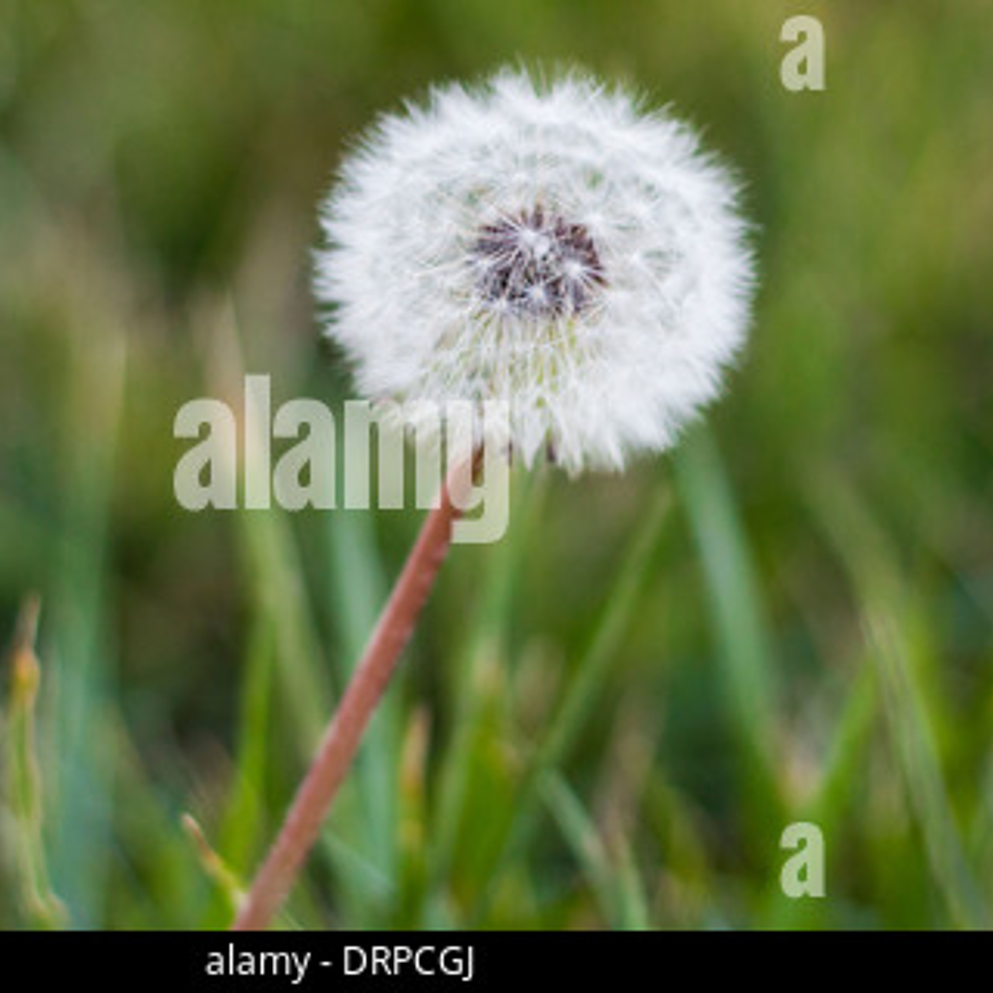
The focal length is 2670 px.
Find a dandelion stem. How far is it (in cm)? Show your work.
Location: (358, 705)
Endpoints: (252, 929), (476, 457)
Apparent size = √((476 - 252)² + (929 - 457)²) = 522 px
Physical size ≈ 4.9 cm
Depth = focal length × physical size / apparent size = 2670 × 4.9 / 522 = 25.1 cm
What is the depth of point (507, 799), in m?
0.332
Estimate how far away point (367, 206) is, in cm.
27.4
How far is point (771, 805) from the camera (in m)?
0.339
